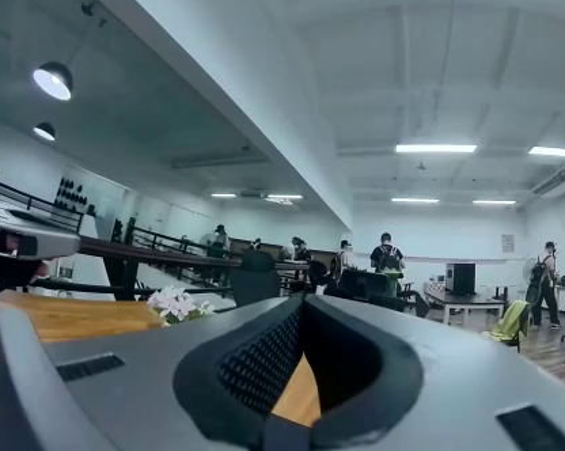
### Is the flowers at column 173, row 306 less than 1 m out from the lens? Reply YES or NO.
YES

### Say whether the spot at pixel column 474, row 224 sits closer to the lens than the spot at pixel column 238, row 14 does. Reply YES or NO.
NO

### Guess how far the spot at pixel column 370, row 158 is from the lens.
Roughly 4.17 m

### Could you figure out which of the spot at pixel column 379, row 122 and the spot at pixel column 280, row 25 is farther away?
The spot at pixel column 379, row 122

### What's the distance to the spot at pixel column 137, row 60 from the camera position?
Roughly 2.06 m

### Along the viewing direction, how far away is the spot at pixel column 439, row 64?
Roughly 1.78 m

